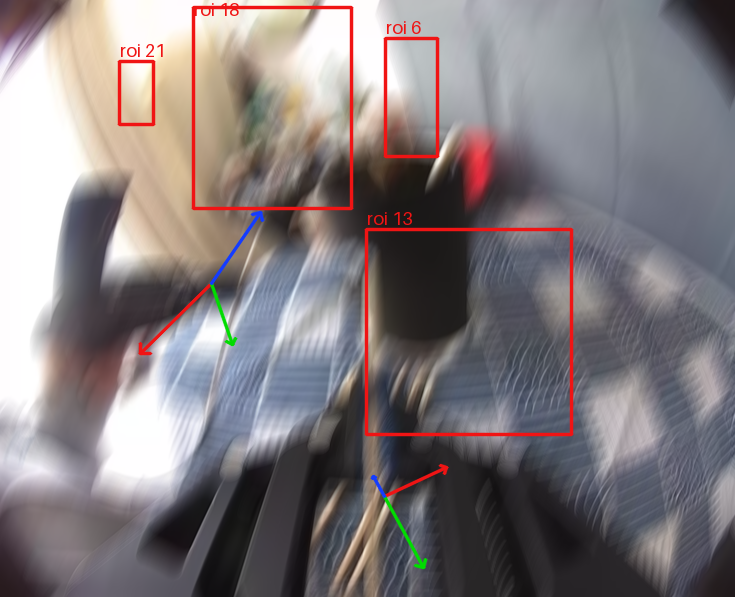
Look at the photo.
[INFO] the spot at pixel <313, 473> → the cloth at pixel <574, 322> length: 274 mm.
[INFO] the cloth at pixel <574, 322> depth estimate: 225 mm.
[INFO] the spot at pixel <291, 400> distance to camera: 249 mm.
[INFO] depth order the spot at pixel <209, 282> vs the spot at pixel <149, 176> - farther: The spot at pixel <149, 176>.
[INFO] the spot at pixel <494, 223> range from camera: 359 mm.
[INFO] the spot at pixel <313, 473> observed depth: 63 mm.
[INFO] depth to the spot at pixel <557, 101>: 230 mm.
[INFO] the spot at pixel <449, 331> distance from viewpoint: 227 mm.
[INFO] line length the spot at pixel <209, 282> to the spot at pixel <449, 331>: 197 mm.
